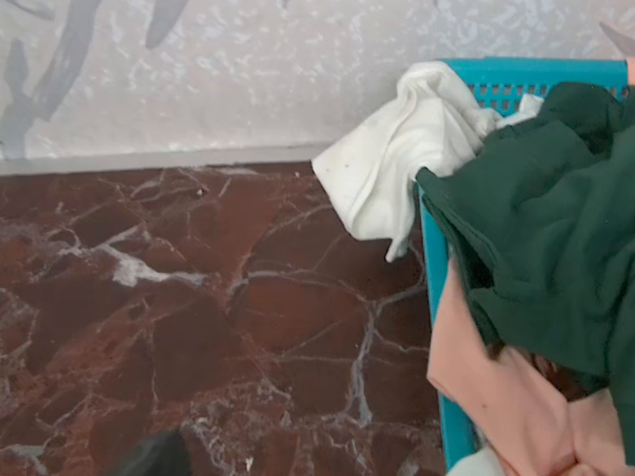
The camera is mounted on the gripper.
The actual distance between pixel (336,463) and the white t-shirt at (400,158) is close to 0.179 m.
The range from the camera to the peach-orange t-shirt at (535,437) is 0.251 m.
The segment joining the peach-orange t-shirt at (535,437) and pixel (532,33) has a length of 0.345 m.
As the crow flies, pixel (247,316) to the teal slotted plastic basket at (523,74) is 0.274 m.
The estimated depth of the teal slotted plastic basket at (523,74) from the camera is 0.419 m.
The white t-shirt at (400,158) sits 0.365 m from the camera.
